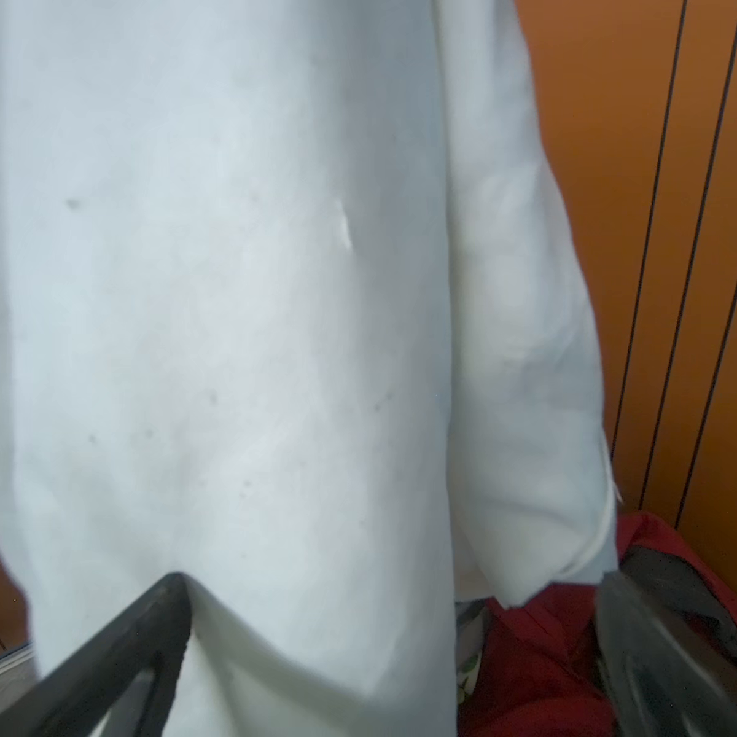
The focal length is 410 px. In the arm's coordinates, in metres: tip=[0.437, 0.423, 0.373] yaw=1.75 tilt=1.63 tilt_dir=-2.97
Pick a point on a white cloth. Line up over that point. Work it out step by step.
White cloth: at (228, 216)
Spot straight below the gripper: (388, 592)
Gap right in the image: about -0.020 m
Gap up in the image: about 0.003 m
Image right, in the arm's axes = (cos(yaw), sin(yaw)) = (cos(1.75), sin(1.75)) = (-0.178, 0.984)
Image up, in the arm's axes = (-sin(yaw), cos(yaw)) = (-0.984, -0.178)
Move = gap right * image right + gap up * image up = -0.020 * (-0.178, 0.984) + 0.003 * (-0.984, -0.178) = (0.001, -0.020) m
Target = tip + move = (0.437, 0.423) + (0.001, -0.020) = (0.438, 0.403) m
Length of the move = sqrt(0.001^2 + (-0.020)^2) = 0.02002 m
Lined up before moving (within 0.02 m)? 0.02002 >= 0.02, so no
